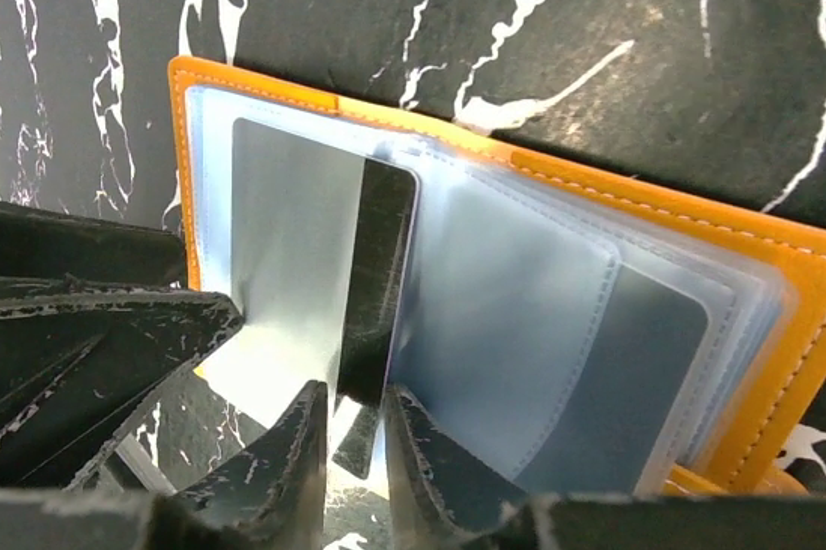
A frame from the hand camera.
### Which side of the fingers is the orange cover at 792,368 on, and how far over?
right by 6.9 cm

